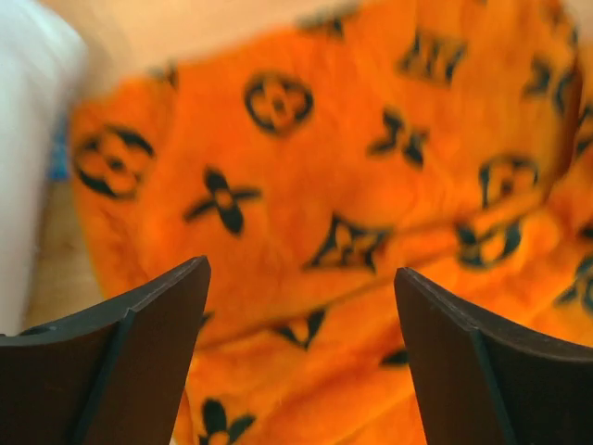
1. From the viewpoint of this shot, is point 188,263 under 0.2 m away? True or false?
True
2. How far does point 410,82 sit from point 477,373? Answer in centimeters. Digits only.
28.4
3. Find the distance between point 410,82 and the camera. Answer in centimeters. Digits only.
31.0
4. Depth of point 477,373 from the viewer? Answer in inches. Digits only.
3.1
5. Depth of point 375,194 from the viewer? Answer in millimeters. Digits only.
275
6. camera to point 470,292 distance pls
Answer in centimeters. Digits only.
26.1
